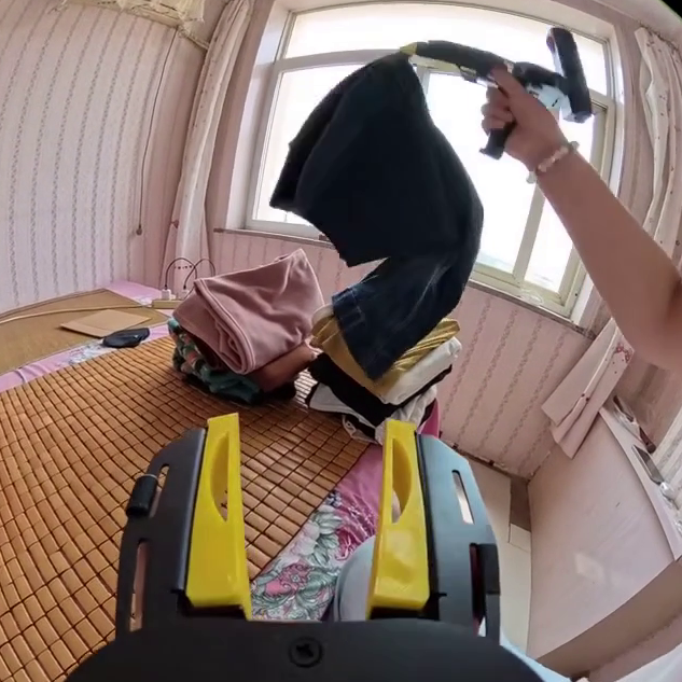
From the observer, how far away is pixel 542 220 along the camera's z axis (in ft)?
4.913

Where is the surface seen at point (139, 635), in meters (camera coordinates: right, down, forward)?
(-0.038, 0.053, 0.030)

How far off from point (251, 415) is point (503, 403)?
5.043ft

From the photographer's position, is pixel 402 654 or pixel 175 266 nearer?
pixel 402 654

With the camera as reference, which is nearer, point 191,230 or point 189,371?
point 189,371

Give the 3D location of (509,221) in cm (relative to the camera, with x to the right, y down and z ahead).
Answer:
(95.9, -72.9, 158.7)

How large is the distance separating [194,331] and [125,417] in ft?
0.953

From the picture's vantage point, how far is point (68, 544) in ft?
0.960

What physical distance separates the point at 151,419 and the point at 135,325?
78.1 centimetres

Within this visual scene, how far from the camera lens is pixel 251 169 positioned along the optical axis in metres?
2.132

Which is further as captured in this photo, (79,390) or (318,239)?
(318,239)

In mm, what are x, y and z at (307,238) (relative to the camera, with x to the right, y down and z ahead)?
(-215, -699, 2038)

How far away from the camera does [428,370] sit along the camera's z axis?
2.514 ft

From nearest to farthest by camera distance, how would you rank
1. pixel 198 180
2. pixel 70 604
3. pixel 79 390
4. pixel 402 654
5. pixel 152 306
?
pixel 402 654 < pixel 70 604 < pixel 79 390 < pixel 152 306 < pixel 198 180

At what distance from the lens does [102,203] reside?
1.643 meters

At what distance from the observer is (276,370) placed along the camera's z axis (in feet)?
2.607

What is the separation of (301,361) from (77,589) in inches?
29.52

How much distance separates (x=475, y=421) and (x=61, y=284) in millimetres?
2887

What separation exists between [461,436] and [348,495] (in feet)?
4.931

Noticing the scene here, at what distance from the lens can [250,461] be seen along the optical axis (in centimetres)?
60.2

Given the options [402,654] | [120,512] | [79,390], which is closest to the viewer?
[402,654]

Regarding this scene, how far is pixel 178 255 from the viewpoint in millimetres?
2065

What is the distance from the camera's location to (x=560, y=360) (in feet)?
4.855
